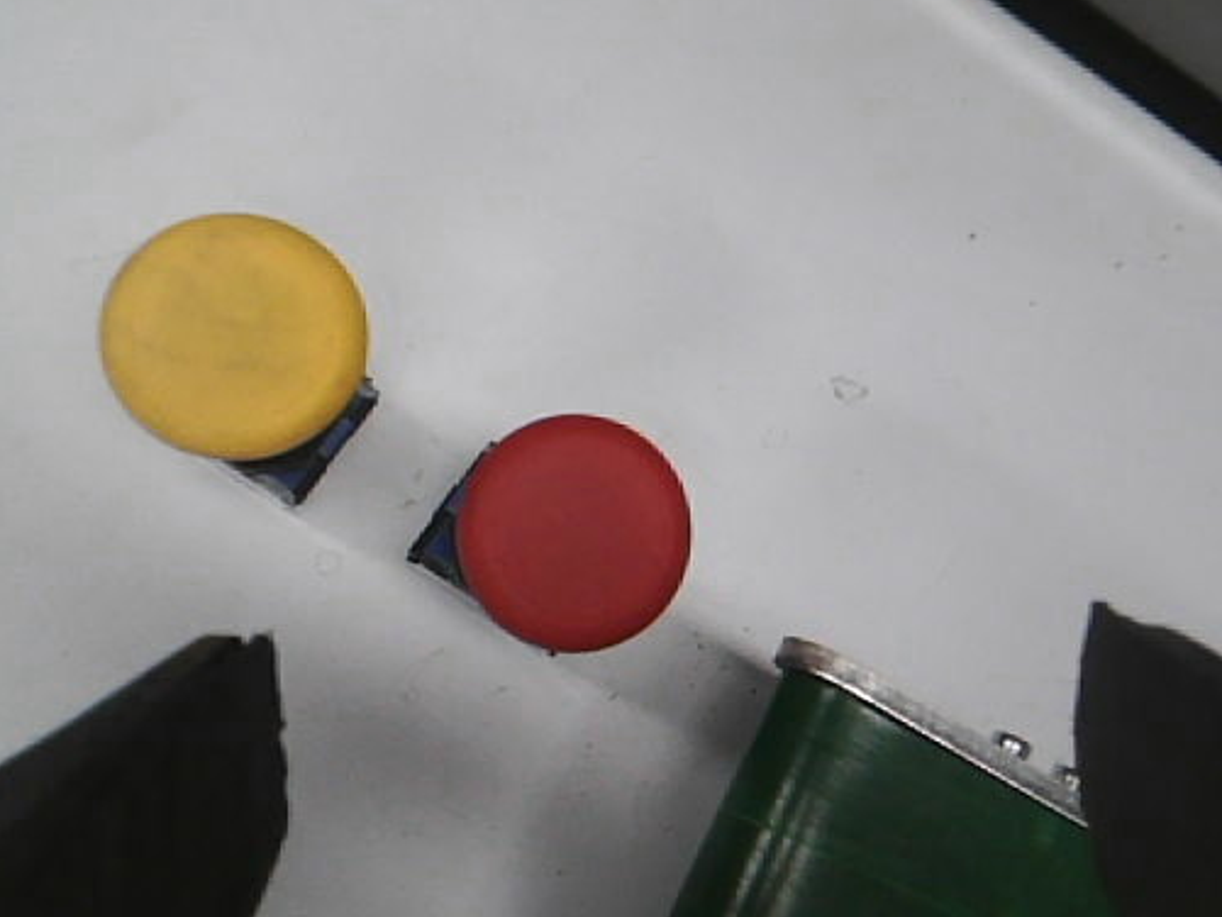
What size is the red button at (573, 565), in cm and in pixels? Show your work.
True span ≈ 3.8 cm
Endpoints: (573, 415), (573, 649)
Span in pixels = 649 - 415 = 234 px
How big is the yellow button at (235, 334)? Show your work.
True span ≈ 3.8 cm
Endpoints: (235, 215), (235, 459)
Span in pixels = 459 - 215 = 244 px
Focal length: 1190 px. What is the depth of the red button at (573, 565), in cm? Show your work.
Distance from the camera = focal length × true span / span in pixels = 1190 × 3.8 / 234 = 19.3 cm
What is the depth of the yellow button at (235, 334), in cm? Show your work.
Distance from the camera = focal length × true span / span in pixels = 1190 × 3.8 / 244 = 18.5 cm
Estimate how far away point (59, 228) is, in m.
0.25
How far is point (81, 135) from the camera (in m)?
0.25
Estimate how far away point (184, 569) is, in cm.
24.4
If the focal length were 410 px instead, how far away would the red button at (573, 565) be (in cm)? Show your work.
Distance from the camera = focal length × true span / span in pixels = 410 × 3.8 / 234 = 6.7 cm
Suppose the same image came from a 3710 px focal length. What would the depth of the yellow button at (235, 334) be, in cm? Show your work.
Distance from the camera = focal length × true span / span in pixels = 3710 × 3.8 / 244 = 57.8 cm
